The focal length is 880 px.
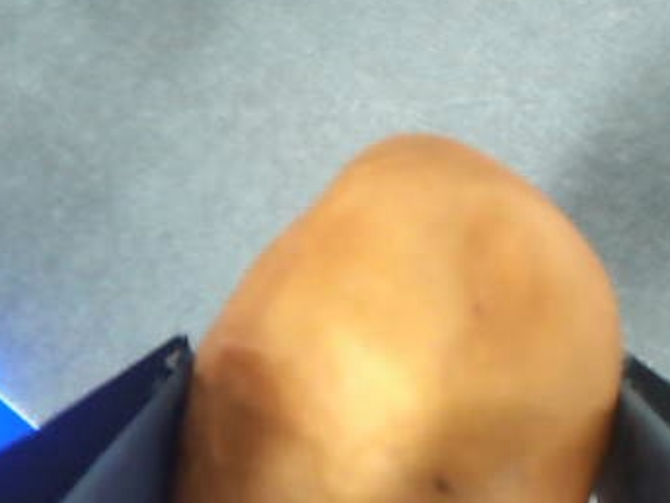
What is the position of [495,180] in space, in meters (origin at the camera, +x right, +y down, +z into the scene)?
(0.020, -0.009, 0.109)

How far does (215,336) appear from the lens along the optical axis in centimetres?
11.3

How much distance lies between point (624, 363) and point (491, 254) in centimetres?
3.3

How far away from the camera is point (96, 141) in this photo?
1.113ft

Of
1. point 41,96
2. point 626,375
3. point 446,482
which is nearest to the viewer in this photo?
point 446,482

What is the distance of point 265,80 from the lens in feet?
1.121

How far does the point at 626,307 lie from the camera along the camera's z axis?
0.341 meters

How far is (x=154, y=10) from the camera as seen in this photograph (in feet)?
1.121

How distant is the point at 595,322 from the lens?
10.6 cm

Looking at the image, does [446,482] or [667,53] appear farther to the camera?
[667,53]

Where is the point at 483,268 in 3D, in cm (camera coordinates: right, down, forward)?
(1.7, 0.2, 9.8)

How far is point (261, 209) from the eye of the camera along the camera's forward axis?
0.340 meters

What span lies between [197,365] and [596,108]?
26.5 cm

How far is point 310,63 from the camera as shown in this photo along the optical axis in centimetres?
34.2

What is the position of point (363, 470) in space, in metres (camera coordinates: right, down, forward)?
(0.003, 0.022, 0.091)

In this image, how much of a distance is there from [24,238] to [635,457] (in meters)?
0.277

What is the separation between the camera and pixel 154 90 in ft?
1.117

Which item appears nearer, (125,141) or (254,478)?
(254,478)

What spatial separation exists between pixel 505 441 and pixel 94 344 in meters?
0.265

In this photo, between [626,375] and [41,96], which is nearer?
[626,375]

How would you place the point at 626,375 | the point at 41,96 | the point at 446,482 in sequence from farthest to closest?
1. the point at 41,96
2. the point at 626,375
3. the point at 446,482

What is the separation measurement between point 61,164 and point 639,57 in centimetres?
23.1

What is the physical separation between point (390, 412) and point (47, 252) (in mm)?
272
